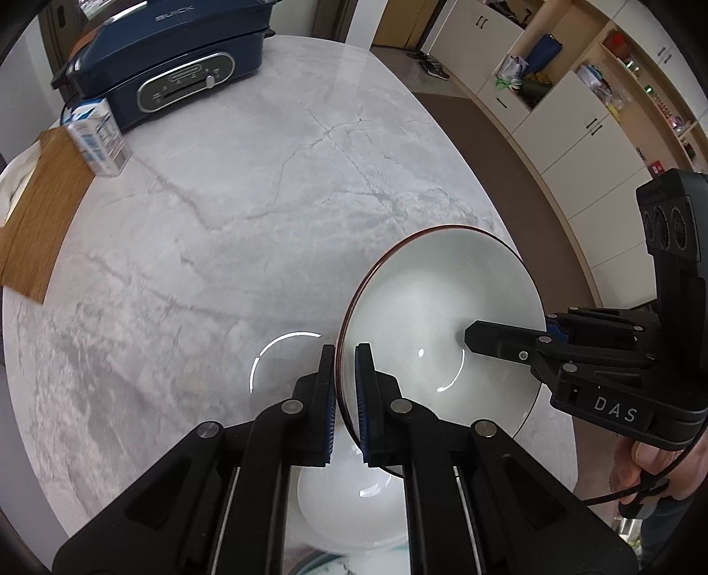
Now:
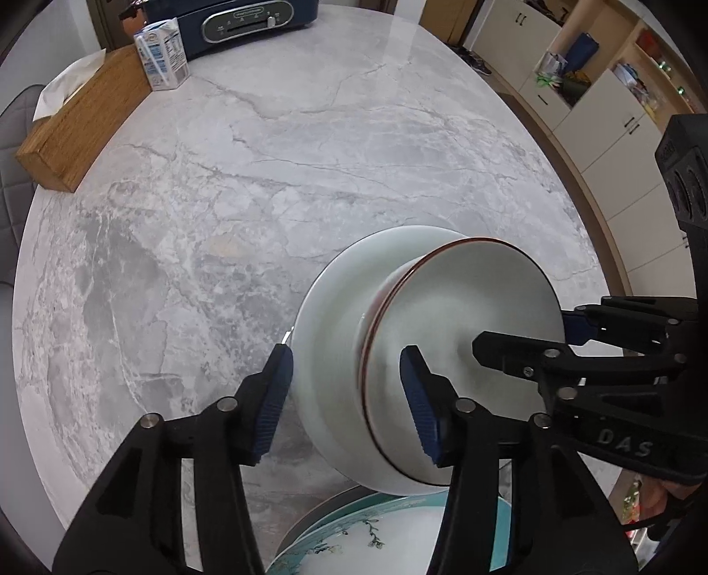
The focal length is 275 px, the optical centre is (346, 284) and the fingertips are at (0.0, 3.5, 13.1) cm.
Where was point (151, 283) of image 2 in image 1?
[143, 414]
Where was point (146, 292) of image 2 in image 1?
[140, 421]
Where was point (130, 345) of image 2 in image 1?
[140, 461]
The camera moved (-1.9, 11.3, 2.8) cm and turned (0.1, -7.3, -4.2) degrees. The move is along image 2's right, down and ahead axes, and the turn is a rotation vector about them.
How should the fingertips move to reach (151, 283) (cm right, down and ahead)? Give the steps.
Match in image 1: (143, 414)
Lens distortion: too large to triangulate
Depth by eye: about 18.6 cm
Right of the camera: about -16.2 cm
Down from the camera: about 0.0 cm
From the fingertips = (right, down, depth) - fingertips = (-16.2, 0.0, 18.6) - (0.0, 3.5, 13.1) = (-16.2, -3.5, 5.5) cm
Between the fingers? no
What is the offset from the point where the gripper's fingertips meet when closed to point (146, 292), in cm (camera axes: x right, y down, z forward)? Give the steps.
Match in image 1: (140, 421)
Lens distortion: too large to triangulate
Depth by eye: about 18.3 cm
Right of the camera: about -16.6 cm
Down from the camera: about 0.7 cm
From the fingertips = (right, down, depth) - fingertips = (-16.6, 0.7, 18.3) - (0.0, 3.5, 13.1) = (-16.6, -2.8, 5.2) cm
Between the fingers? no
